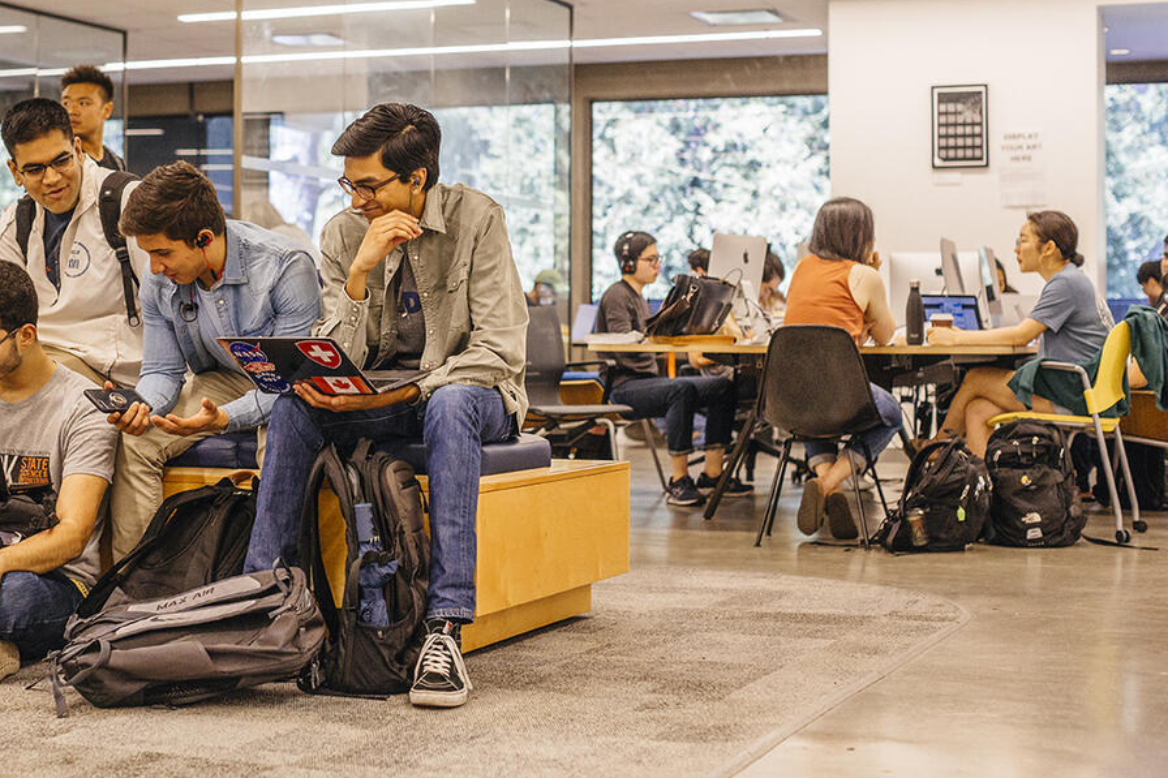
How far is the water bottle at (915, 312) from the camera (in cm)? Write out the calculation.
Edge pixels: (915, 280), (915, 345)
Physical size ≈ 27.9 cm
Size in the image = 345 - 280 = 65 px
Focal length ≈ 1680 px
Distance from the camera = focal length * physical size / size in the image = 1680 * 27.9 / 65 = 721.1 cm
